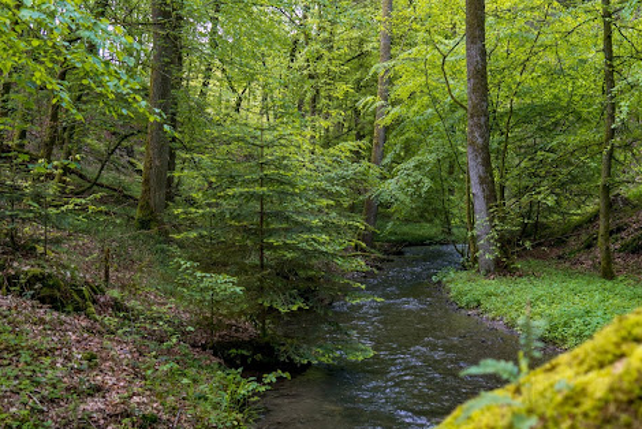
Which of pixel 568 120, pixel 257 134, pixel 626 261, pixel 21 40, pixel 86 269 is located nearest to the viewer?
pixel 21 40

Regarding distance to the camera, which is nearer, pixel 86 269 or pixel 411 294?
pixel 86 269

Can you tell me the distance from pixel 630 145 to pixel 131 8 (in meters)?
13.6

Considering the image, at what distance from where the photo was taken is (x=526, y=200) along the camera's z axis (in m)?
12.9

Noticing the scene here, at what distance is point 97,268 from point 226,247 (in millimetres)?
3126

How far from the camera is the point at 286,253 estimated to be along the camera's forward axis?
742 centimetres

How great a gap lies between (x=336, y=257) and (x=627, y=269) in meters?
8.99

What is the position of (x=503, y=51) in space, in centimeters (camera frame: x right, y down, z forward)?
(561, -499, 1430)

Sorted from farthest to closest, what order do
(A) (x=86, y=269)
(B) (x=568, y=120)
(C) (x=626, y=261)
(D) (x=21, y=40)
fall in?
(B) (x=568, y=120) → (C) (x=626, y=261) → (A) (x=86, y=269) → (D) (x=21, y=40)

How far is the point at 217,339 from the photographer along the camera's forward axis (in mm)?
7779

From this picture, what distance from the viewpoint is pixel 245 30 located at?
14113 millimetres

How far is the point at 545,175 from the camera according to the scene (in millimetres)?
14626

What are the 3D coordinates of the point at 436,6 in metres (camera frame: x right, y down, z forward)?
(3.47, -6.20, 14.10)

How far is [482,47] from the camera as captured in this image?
42.0 feet

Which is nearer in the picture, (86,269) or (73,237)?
(86,269)

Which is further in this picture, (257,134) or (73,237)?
(73,237)

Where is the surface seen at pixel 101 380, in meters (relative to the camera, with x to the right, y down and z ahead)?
(-2.49, 1.90, 5.40)

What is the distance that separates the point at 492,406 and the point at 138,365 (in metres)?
5.57

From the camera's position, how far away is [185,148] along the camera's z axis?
14454mm

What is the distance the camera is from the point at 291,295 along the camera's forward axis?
25.0 ft

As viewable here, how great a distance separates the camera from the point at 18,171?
24.3 feet

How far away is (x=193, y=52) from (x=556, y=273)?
11112 mm

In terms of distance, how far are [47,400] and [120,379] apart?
92 cm
